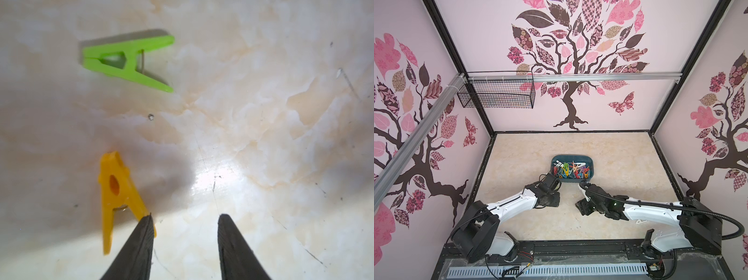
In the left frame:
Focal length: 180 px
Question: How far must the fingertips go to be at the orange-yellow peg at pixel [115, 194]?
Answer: 0.039 metres.

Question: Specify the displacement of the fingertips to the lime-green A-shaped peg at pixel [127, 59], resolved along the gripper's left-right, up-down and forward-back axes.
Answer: 0.028 metres to the left; 0.075 metres up; 0.036 metres forward.

